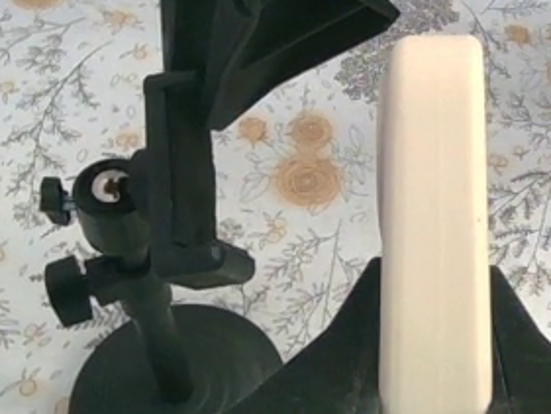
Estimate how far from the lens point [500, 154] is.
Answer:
About 0.568 m
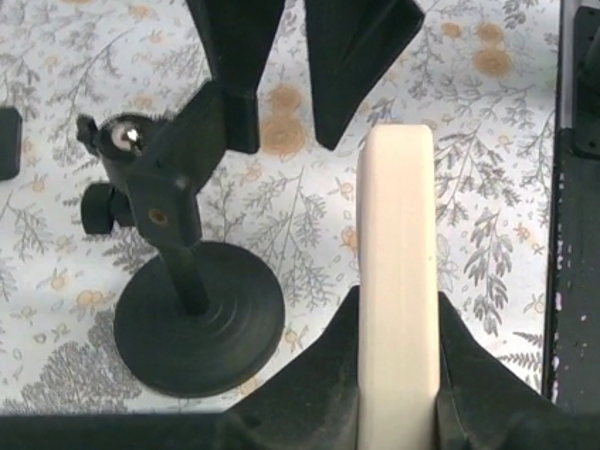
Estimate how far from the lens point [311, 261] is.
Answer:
About 0.464 m
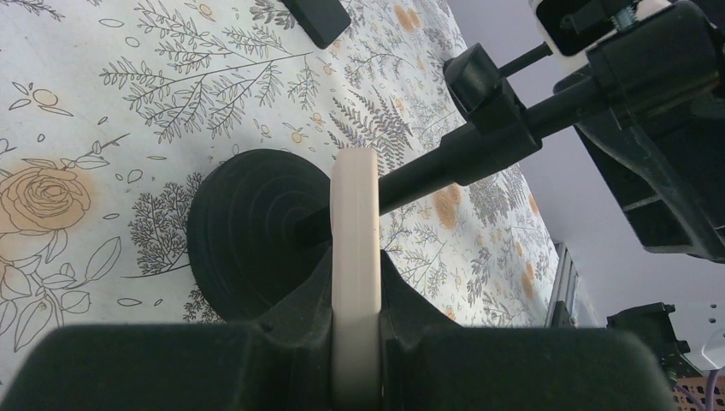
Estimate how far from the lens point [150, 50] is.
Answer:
About 0.194 m
